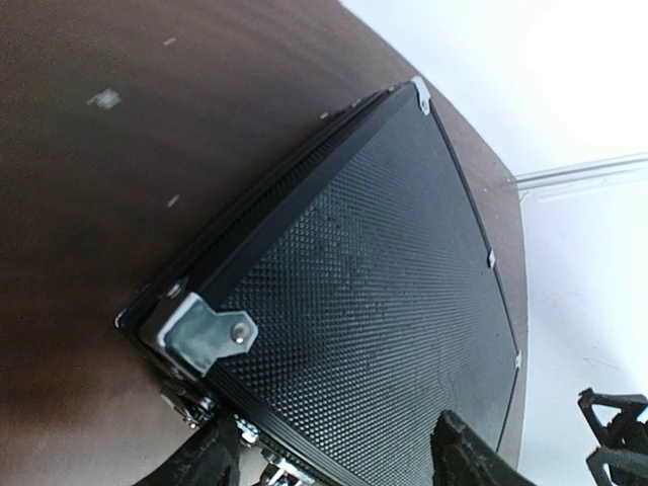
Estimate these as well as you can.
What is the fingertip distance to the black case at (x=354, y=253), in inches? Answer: It's 2.5 inches.
